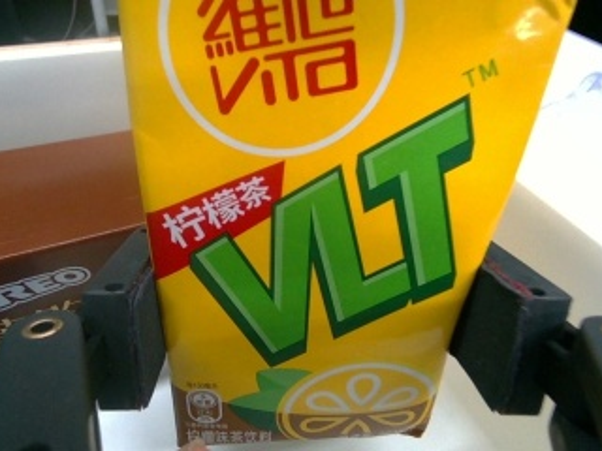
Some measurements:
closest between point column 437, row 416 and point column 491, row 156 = point column 491, row 156
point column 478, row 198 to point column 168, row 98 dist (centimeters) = 5
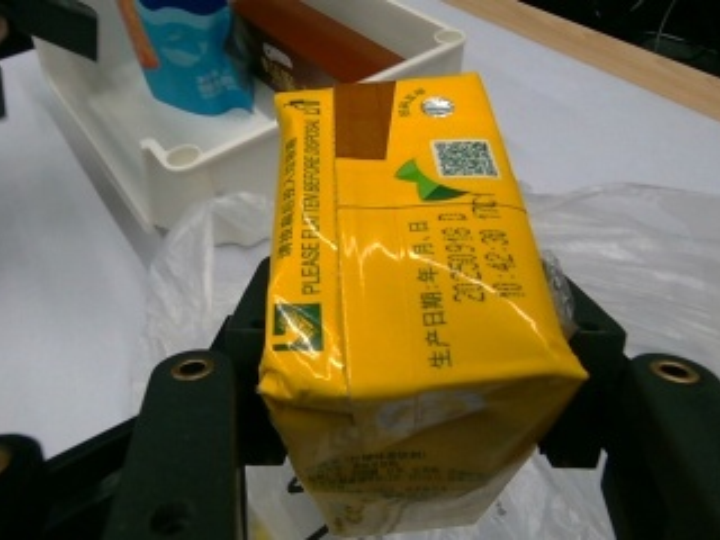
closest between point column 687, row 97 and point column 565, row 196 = point column 565, row 196
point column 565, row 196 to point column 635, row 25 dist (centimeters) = 190
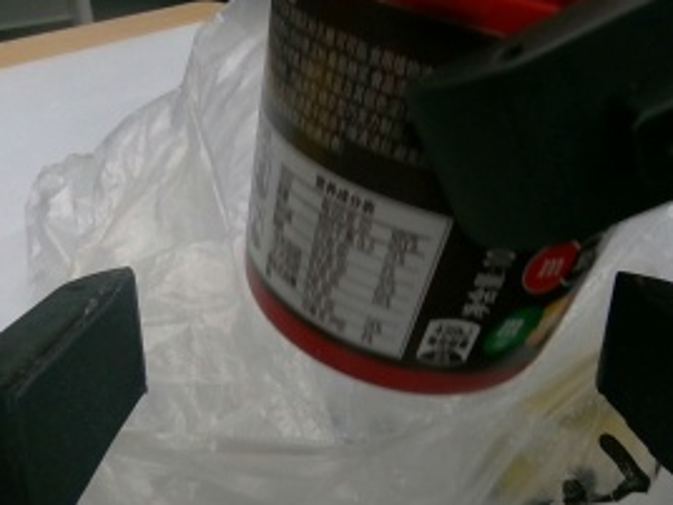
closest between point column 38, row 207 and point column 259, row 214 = point column 259, row 214
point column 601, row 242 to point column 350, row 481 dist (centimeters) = 9
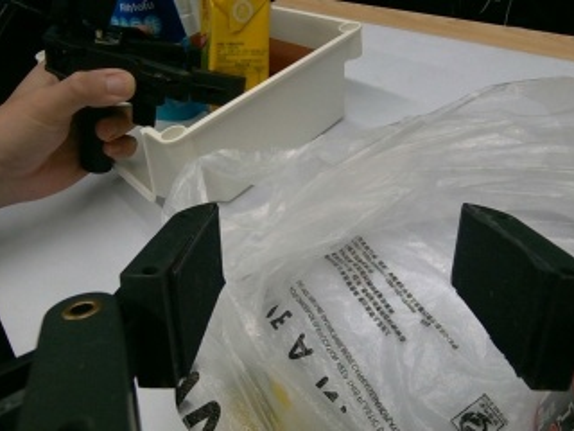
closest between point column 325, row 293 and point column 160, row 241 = point column 160, row 241
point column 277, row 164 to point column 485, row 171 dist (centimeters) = 13
